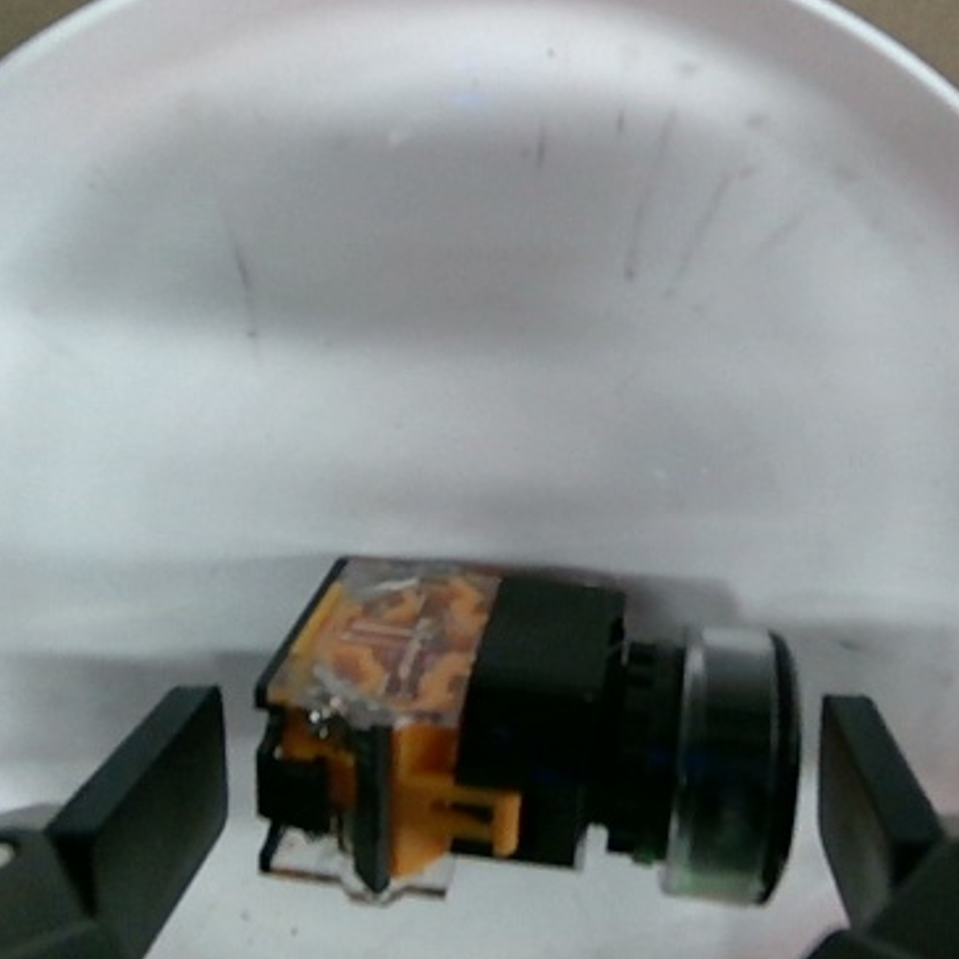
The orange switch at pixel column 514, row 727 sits 4.3 cm from the gripper's fingertips.
